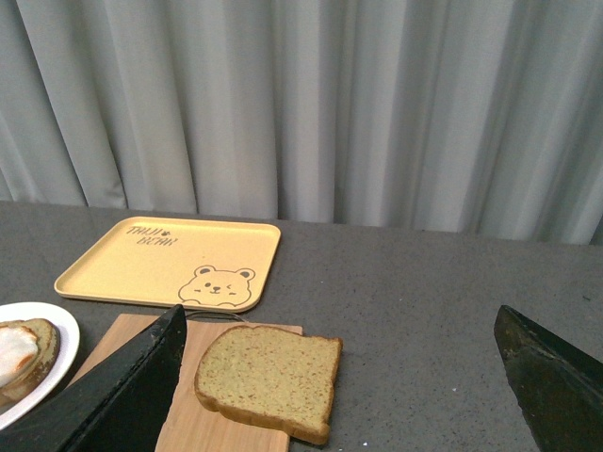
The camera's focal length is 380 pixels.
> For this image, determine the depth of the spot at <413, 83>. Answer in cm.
The depth is 60.6 cm.
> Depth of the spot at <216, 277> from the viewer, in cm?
I'd say 57.0 cm.
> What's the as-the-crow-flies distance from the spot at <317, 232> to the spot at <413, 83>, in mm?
Just about 297 mm.
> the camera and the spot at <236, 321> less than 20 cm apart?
no
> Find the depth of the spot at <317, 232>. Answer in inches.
It's 27.0 in away.
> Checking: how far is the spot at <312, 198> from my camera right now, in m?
Roughly 0.709 m from the viewpoint.
